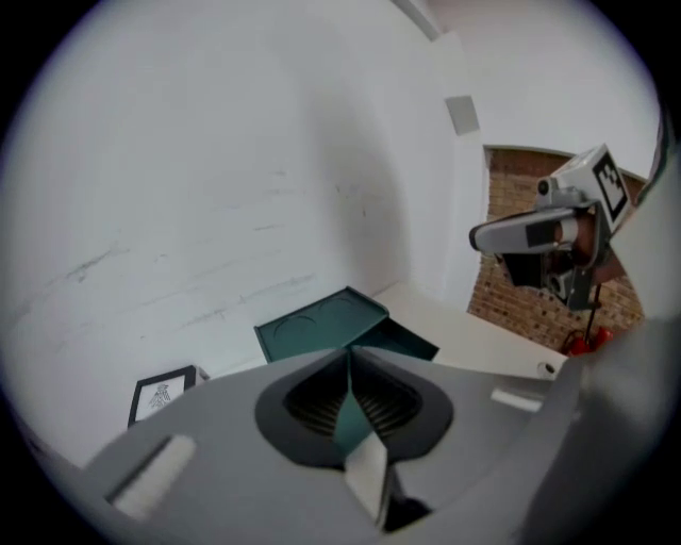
How far into the scene is point (278, 306), counting from the camera in inches? Answer: The camera is 12 inches from point (278, 306).
Which is the closer of the two, point (395, 167) or point (338, 185)? Answer: Closer: point (338, 185)
How far does point (304, 154) lie from the point of view of this shot in inches? Answer: Approximately 10 inches.
Which is closer to where the photo was taken from, point (388, 302) or point (305, 310)? Answer: Should be point (305, 310).
please estimate depth for point (271, 263)
I need it in inches. Answer: About 11 inches.
dist point (338, 185) to point (388, 302) in inches? Answer: Close to 14 inches.
What's the straight distance from point (271, 263) over to point (395, 167) in inches? Answer: Best guess: 17 inches.
